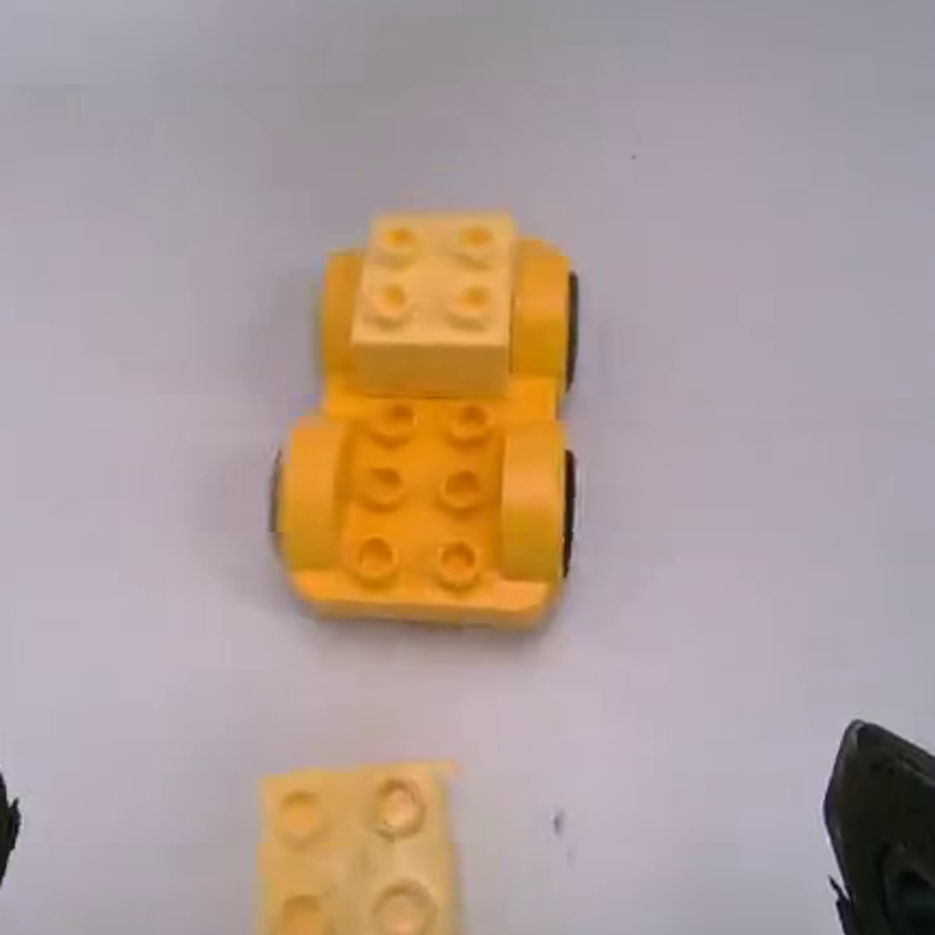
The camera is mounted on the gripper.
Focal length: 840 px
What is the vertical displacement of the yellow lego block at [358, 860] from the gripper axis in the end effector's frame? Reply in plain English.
The gripper's vertical error to the yellow lego block at [358, 860], expressed in its own frame, is 5.1 cm down.
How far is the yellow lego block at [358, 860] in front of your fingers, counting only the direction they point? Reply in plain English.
Measured along the approach axis, the fingertips are short of the yellow lego block at [358, 860] by 3.0 cm.
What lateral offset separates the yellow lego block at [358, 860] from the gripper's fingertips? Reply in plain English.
The sideways correction needed to align the end effector with the yellow lego block at [358, 860] is 1.0 cm left.
